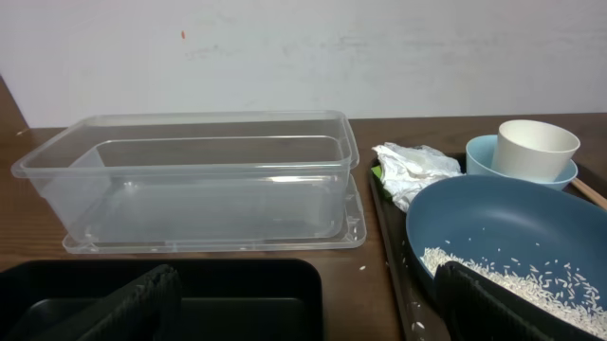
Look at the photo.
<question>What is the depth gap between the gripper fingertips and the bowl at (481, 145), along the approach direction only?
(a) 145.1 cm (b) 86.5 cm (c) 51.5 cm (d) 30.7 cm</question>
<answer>(d) 30.7 cm</answer>
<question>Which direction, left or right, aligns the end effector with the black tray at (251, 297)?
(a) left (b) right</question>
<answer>(a) left</answer>
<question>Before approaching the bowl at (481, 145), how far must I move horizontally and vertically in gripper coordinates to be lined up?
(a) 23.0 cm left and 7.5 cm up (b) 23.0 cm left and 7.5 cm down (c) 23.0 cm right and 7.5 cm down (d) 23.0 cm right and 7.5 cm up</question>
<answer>(c) 23.0 cm right and 7.5 cm down</answer>
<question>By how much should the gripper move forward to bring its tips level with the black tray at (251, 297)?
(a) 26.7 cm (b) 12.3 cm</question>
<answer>(b) 12.3 cm</answer>
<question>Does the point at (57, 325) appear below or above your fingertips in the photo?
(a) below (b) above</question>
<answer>(a) below</answer>
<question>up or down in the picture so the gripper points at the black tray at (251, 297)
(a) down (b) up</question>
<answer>(a) down</answer>
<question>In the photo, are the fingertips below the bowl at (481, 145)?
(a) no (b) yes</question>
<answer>(b) yes</answer>
